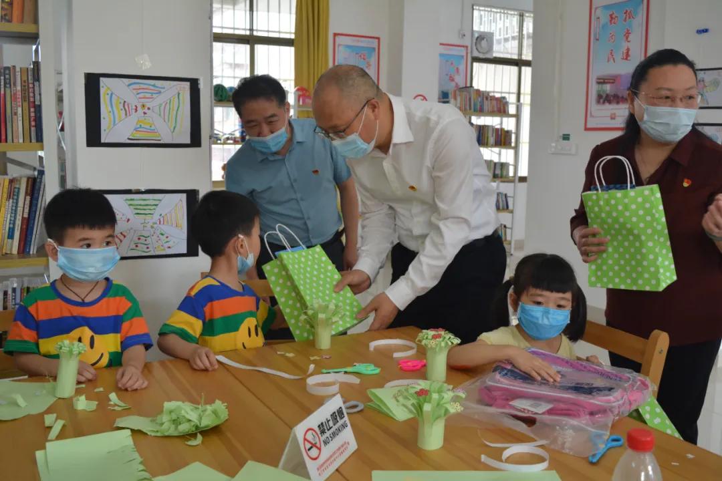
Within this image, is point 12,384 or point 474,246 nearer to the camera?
point 12,384

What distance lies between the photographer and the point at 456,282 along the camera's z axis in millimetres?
2189

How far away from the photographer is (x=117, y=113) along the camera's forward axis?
2.79m

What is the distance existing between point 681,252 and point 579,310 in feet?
1.11

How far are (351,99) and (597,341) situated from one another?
976mm

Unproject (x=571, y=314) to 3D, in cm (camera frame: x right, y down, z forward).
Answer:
(59, 21, 188)

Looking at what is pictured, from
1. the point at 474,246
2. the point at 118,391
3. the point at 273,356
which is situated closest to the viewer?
the point at 118,391

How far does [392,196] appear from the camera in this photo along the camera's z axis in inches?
88.6

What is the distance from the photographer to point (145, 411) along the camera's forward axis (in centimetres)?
142

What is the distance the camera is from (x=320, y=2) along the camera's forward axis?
7.91 meters

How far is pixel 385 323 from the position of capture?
6.75ft

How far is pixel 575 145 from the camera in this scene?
17.2ft

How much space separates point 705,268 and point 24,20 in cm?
247

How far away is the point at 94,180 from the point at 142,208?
8.8 inches

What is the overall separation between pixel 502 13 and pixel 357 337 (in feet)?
28.3

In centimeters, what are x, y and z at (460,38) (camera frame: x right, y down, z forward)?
(138, -280, 926)

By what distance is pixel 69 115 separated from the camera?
2727 mm

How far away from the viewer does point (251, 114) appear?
99.3 inches

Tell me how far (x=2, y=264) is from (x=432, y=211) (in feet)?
5.23

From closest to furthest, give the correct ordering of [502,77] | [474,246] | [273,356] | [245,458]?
[245,458], [273,356], [474,246], [502,77]

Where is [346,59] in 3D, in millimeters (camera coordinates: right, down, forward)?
(-170, -2136, 7910)

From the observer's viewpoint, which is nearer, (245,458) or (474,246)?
(245,458)

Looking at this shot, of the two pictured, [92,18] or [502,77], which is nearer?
[92,18]
